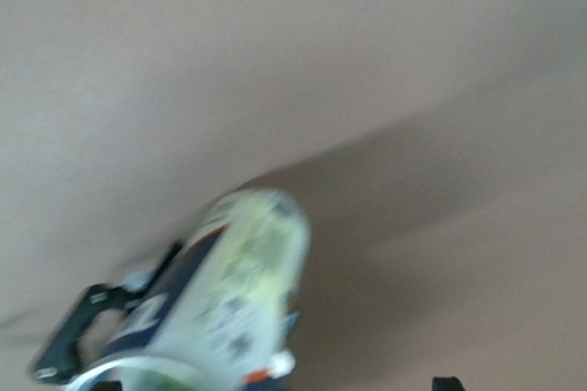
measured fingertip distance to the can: 2.2 in.
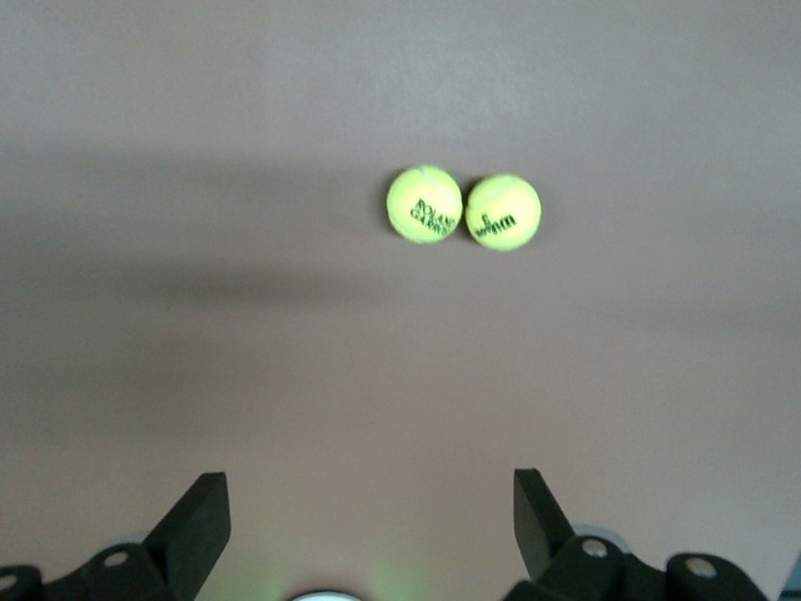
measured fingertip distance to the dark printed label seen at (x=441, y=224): 11.3 in.
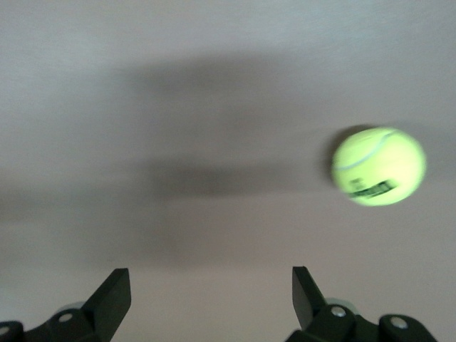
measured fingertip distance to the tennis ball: 5.9 in.
